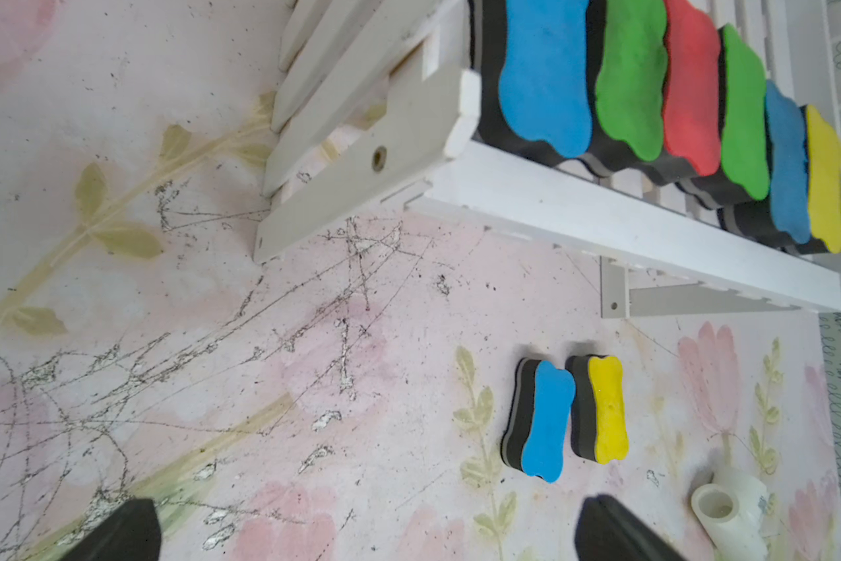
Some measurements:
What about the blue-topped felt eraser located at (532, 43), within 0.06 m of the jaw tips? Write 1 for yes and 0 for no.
0
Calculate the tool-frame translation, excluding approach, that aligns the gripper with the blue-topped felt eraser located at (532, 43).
0.050 m right, 0.085 m up
